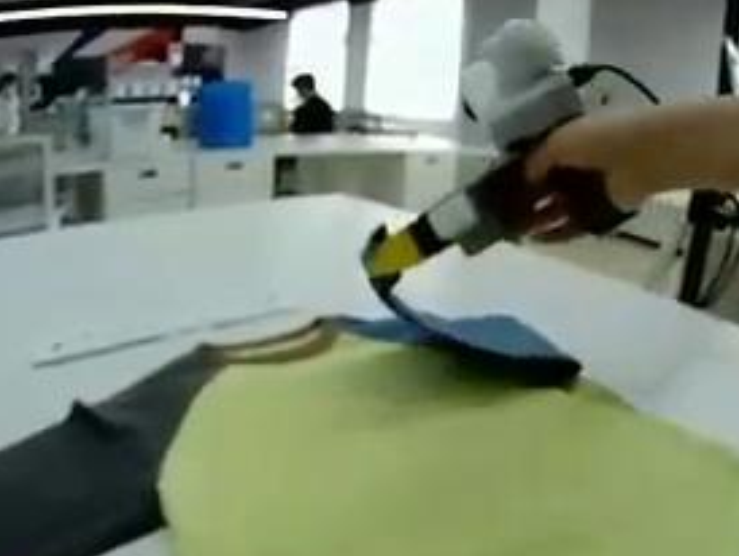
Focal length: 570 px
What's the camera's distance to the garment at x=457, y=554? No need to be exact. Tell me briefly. Estimated at 26 cm.
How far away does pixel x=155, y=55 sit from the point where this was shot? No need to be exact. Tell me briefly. I'd say 558 cm.
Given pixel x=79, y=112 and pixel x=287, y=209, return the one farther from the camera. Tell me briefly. That's pixel x=79, y=112.
